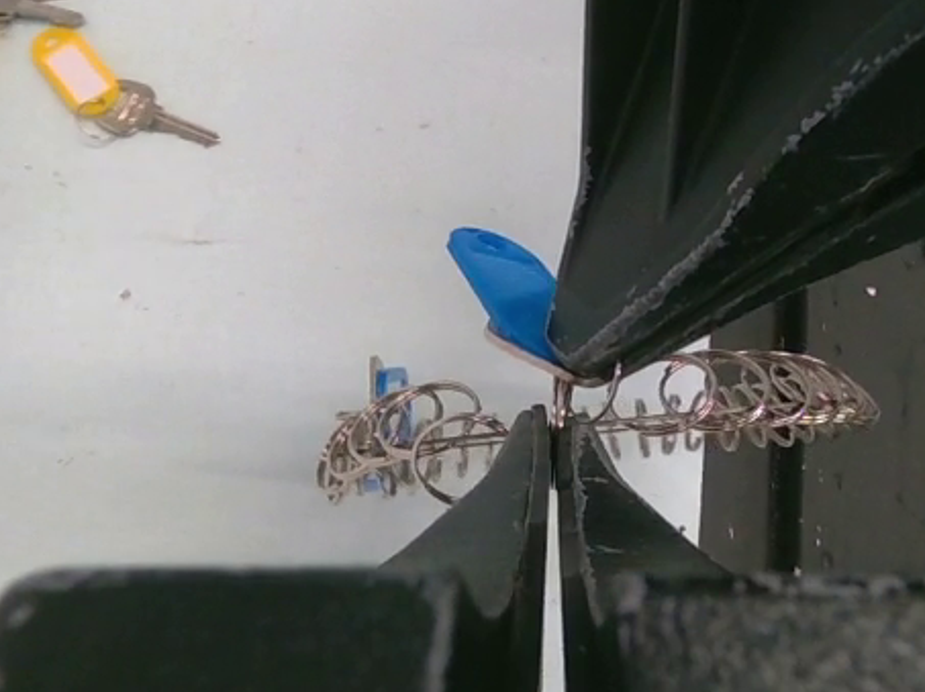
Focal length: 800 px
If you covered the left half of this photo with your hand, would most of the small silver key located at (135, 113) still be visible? no
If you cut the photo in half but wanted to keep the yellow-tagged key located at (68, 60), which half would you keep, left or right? left
